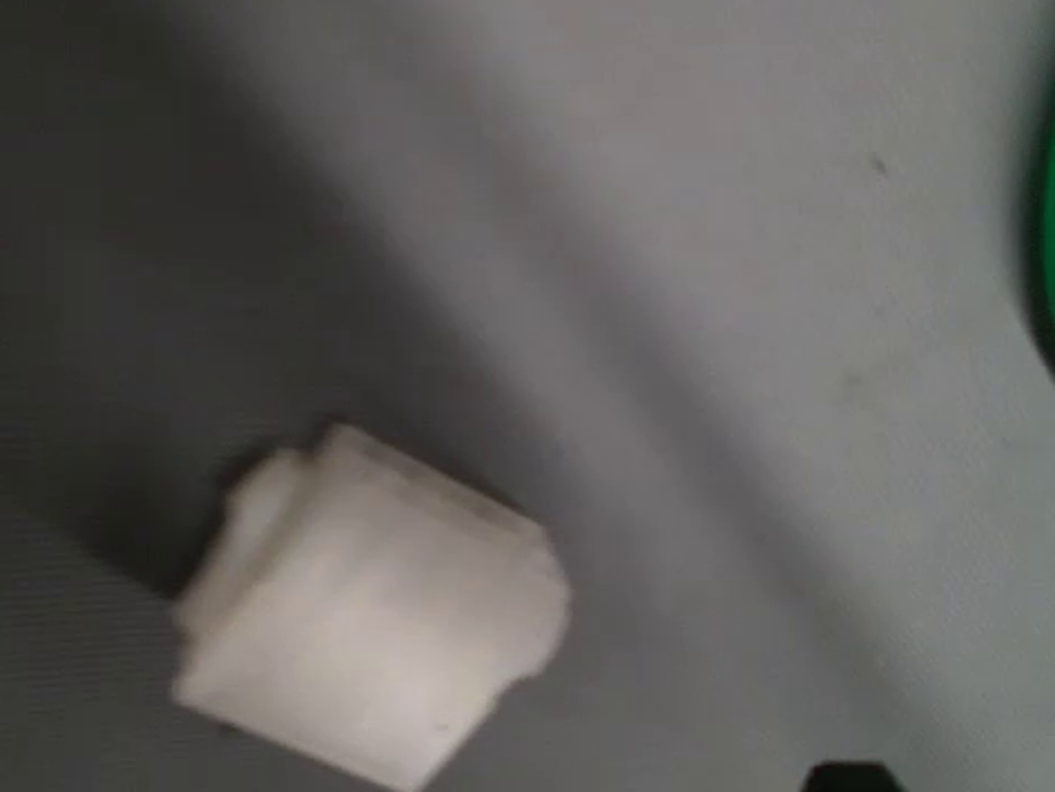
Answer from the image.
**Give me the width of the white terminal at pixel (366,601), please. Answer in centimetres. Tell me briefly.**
The real-world width of the white terminal at pixel (366,601) is close to 3.0 cm.

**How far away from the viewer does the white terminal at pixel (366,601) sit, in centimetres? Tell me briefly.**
The white terminal at pixel (366,601) is at a depth of 12.1 cm.

